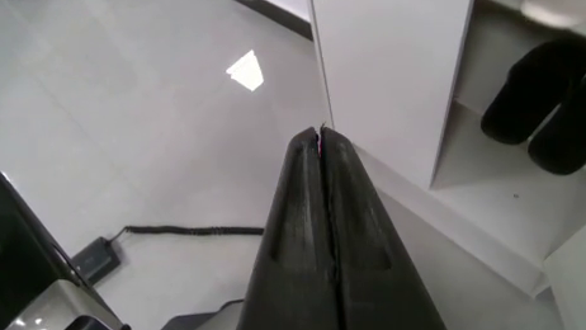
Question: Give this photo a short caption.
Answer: Gripper above a shiny floor

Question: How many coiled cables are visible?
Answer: One coiled cable

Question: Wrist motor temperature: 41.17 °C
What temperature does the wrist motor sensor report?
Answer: The wrist motor sensor reports 41.17 °C.

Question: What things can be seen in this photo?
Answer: A shiny floor, white furniture, dark footwear, a coiled black cable and a pair of dark gripper fingers are in view.

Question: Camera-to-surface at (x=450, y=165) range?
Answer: 79.5 cm.

